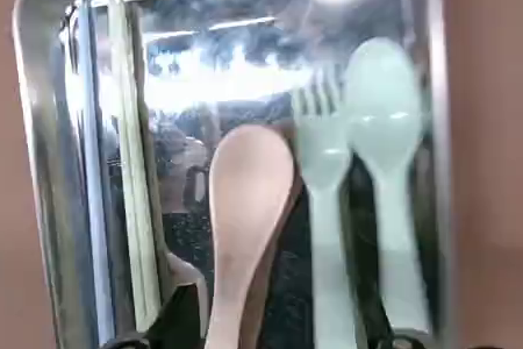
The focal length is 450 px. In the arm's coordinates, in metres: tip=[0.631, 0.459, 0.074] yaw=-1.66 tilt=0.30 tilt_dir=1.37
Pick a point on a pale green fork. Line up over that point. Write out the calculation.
Pale green fork: at (329, 255)
Spot straight below the gripper: (321, 249)
Error right in the image ≈ 0.003 m
Error up in the image ≈ -0.003 m
Image right, in the arm's axes = (cos(yaw), sin(yaw)) = (cos(-1.66), sin(-1.66)) = (-0.089, -0.996)
Image up, in the arm's axes = (-sin(yaw), cos(yaw)) = (0.996, -0.089)
Move = error right × image right + error up × image up = 0.003 × (-0.089, -0.996) + (-0.003) × (0.996, -0.089) = (-0.003, -0.003) m
Target = tip + move = (0.631, 0.459) + (-0.003, -0.003) = (0.628, 0.456) m
Distance to move = √((-0.003)² + (-0.003)²) = 0.004 m
Lined up already (within 0.02 m)? 0.004 < 0.02, so yes
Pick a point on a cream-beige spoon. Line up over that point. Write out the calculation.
Cream-beige spoon: at (244, 198)
Spot straight below the gripper: (321, 249)
Error right in the image ≈ -0.028 m
Error up in the image ≈ 0.028 m
Image right, in the arm's axes = (cos(yaw), sin(yaw)) = (cos(-1.66), sin(-1.66)) = (-0.089, -0.996)
Image up, in the arm's axes = (-sin(yaw), cos(yaw)) = (0.996, -0.089)
Move = error right × image right + error up × image up = -0.028 × (-0.089, -0.996) + 0.028 × (0.996, -0.089) = (0.030, 0.025) m
Target = tip + move = (0.631, 0.459) + (0.030, 0.025) = (0.661, 0.484) m
Distance to move = √(0.030² + 0.025²) = 0.039 m
Lined up already (within 0.02 m)? 0.039 ≥ 0.02, so no
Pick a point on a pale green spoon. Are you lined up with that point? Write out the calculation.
Pale green spoon: at (389, 162)
Spot straight below the gripper: (321, 249)
Error right in the image ≈ 0.030 m
Error up in the image ≈ 0.042 m
Image right, in the arm's axes = (cos(yaw), sin(yaw)) = (cos(-1.66), sin(-1.66)) = (-0.089, -0.996)
Image up, in the arm's axes = (-sin(yaw), cos(yaw)) = (0.996, -0.089)
Move = error right × image right + error up × image up = 0.030 × (-0.089, -0.996) + 0.042 × (0.996, -0.089) = (0.039, -0.034) m
Target = tip + move = (0.631, 0.459) + (0.039, -0.034) = (0.670, 0.425) m
Distance to move = √(0.039² + (-0.034)²) = 0.052 m
Lined up (within 0.02 m)? 0.052 ≥ 0.02, so no
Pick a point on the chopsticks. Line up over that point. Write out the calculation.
Chopsticks: at (134, 173)
Spot straight below the gripper: (321, 249)
Error right in the image ≈ -0.103 m
Error up in the image ≈ 0.031 m
Image right, in the arm's axes = (cos(yaw), sin(yaw)) = (cos(-1.66), sin(-1.66)) = (-0.089, -0.996)
Image up, in the arm's axes = (-sin(yaw), cos(yaw)) = (0.996, -0.089)
Move = error right × image right + error up × image up = -0.103 × (-0.089, -0.996) + 0.031 × (0.996, -0.089) = (0.040, 0.100) m
Target = tip + move = (0.631, 0.459) + (0.040, 0.100) = (0.671, 0.559) m
Distance to move = √(0.040² + 0.100²) = 0.108 m
Lined up already (within 0.02 m)? 0.108 ≥ 0.02, so no
